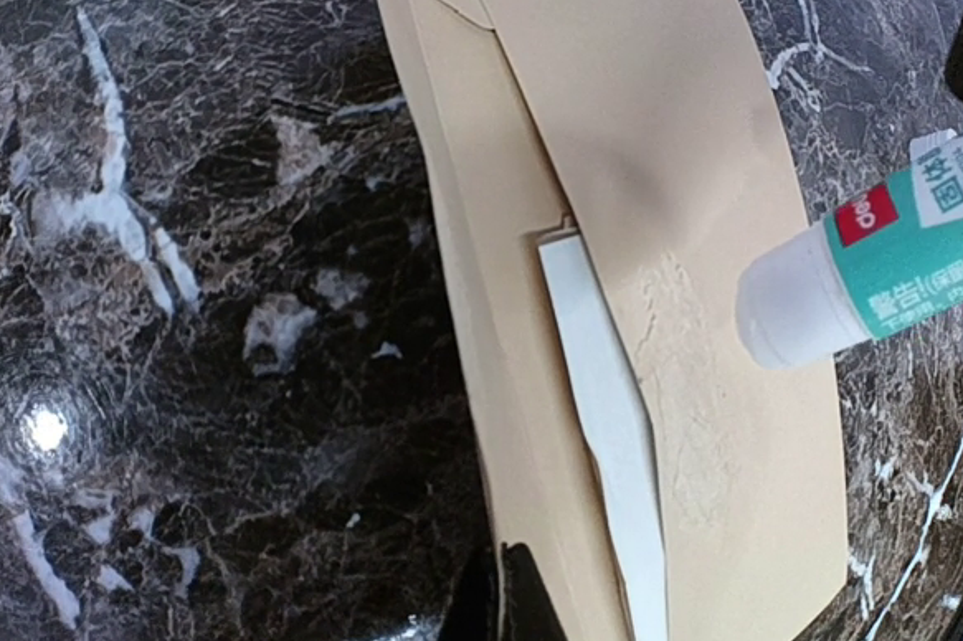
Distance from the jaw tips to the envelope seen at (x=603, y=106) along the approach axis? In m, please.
0.077 m
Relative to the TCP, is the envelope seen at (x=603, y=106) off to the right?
Yes
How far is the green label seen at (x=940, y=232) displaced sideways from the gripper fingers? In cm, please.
Right: 6.1 cm
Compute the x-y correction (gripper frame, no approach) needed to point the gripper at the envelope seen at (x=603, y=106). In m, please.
Right: 0.026 m, then up: 0.068 m
